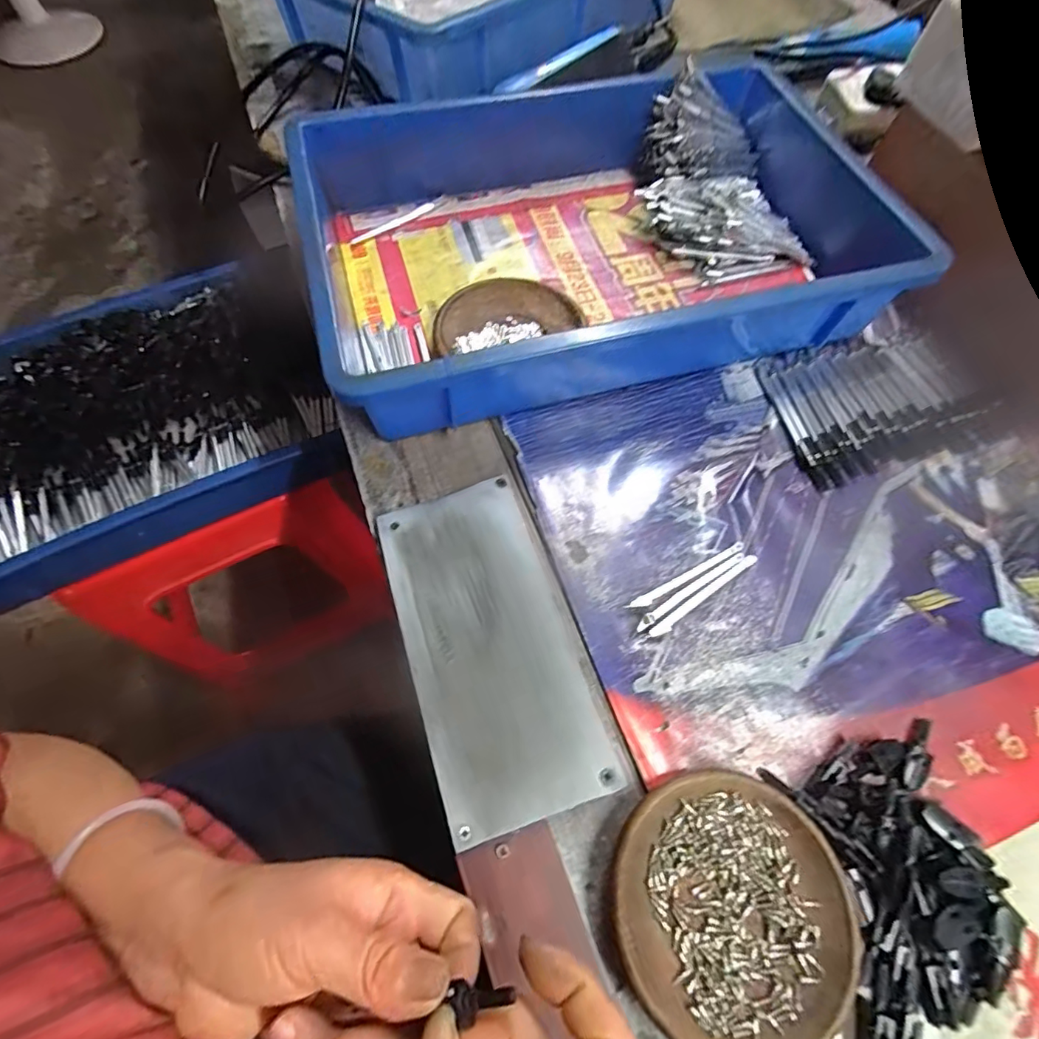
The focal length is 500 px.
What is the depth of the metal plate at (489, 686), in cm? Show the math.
Edge pixels: (435, 500), (546, 819)
True size ≈ 20.4 cm
Size in the image = √((546 − 435)² + (819 − 500)²) = 338 px
Distance = focal length × true size ÷ size in the image = 500 × 20.4 ÷ 338 = 30.2 cm
